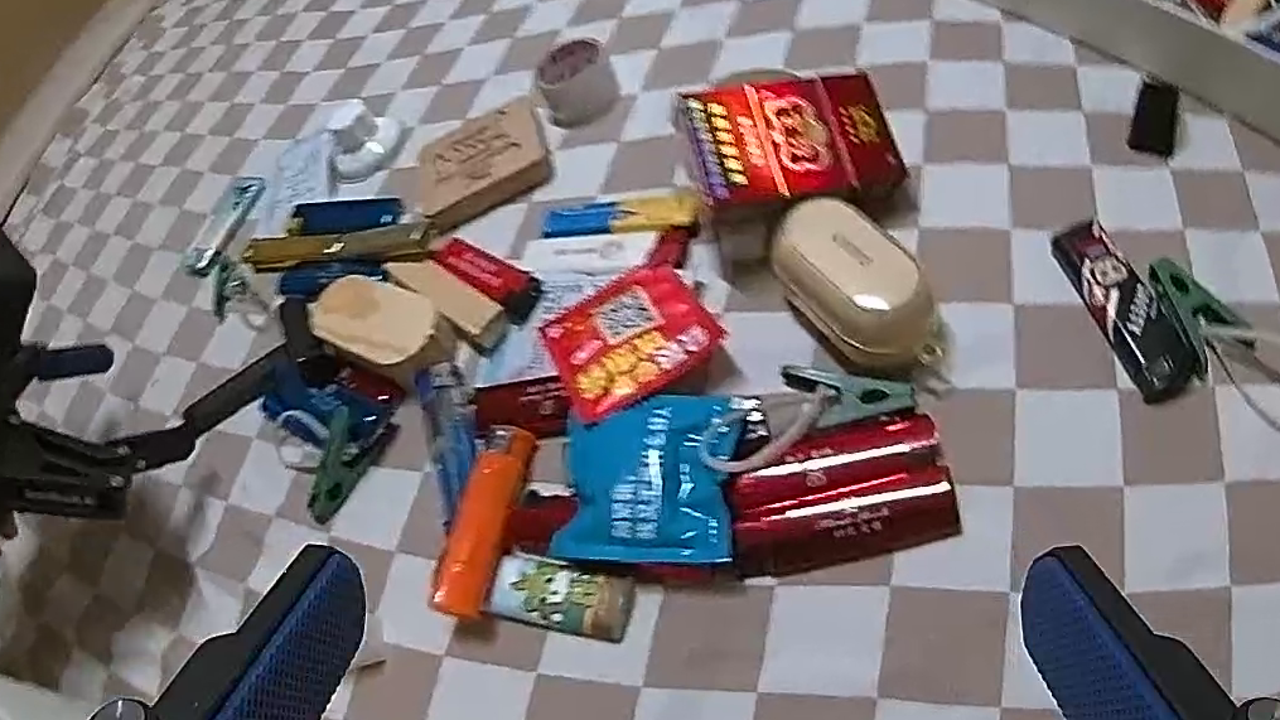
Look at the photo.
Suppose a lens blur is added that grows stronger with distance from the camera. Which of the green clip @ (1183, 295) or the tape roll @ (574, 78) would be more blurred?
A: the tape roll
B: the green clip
A
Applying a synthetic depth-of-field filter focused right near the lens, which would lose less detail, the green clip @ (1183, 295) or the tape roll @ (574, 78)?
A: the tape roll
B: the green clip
B
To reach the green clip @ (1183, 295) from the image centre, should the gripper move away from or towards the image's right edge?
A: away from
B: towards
B
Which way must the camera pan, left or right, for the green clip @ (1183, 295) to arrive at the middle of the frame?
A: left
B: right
B
